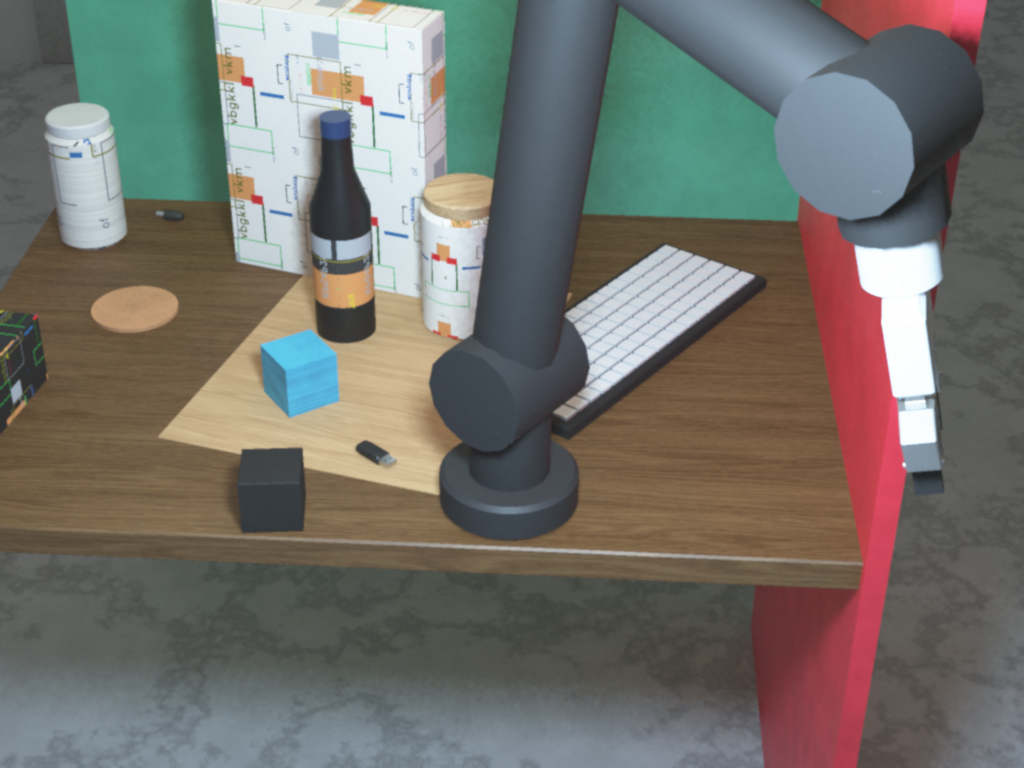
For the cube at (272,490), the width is 0.06 m.
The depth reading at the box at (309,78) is 1.63 m.
